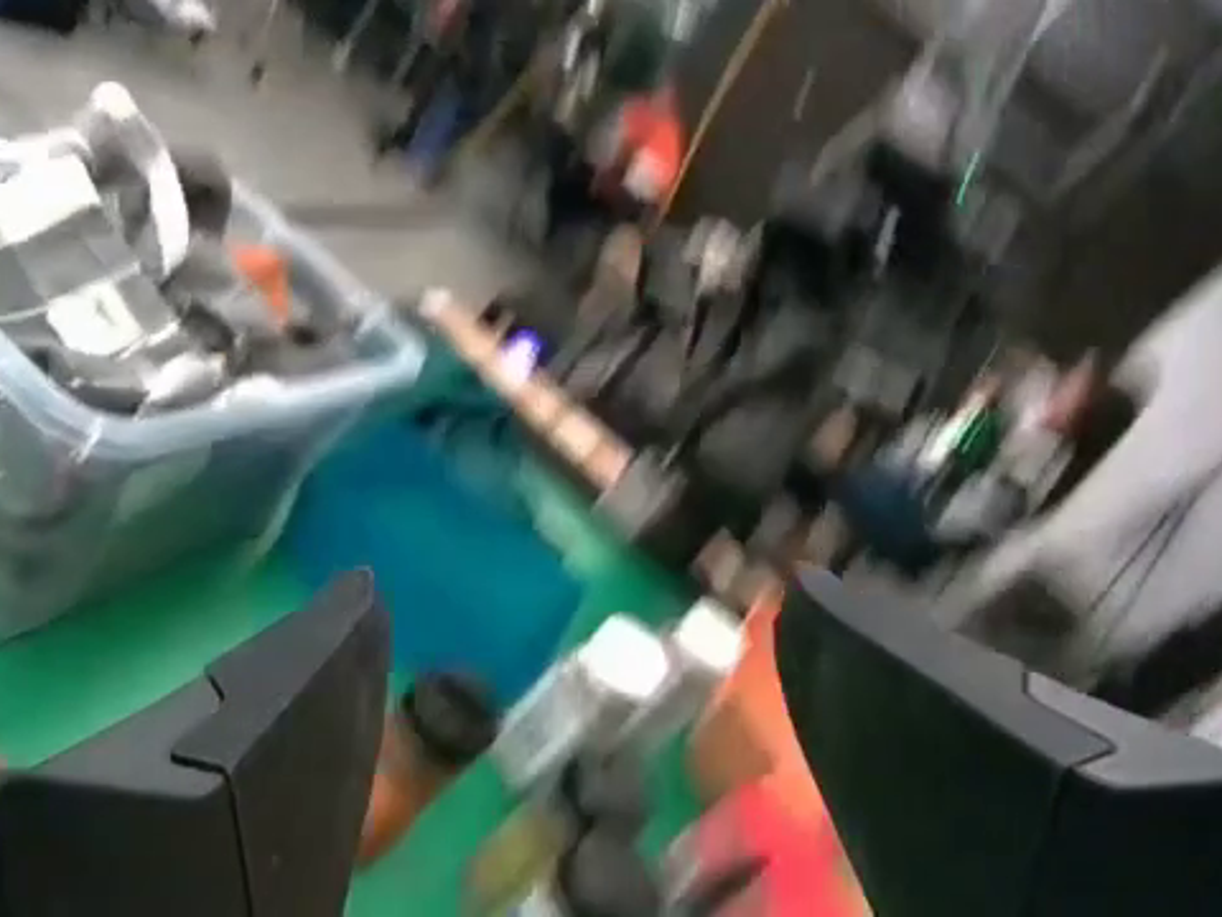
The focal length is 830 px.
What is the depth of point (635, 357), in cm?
329.0
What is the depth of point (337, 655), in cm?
8.0
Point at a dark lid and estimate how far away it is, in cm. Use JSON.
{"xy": [449, 711], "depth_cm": 35.2}
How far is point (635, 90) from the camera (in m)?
4.01
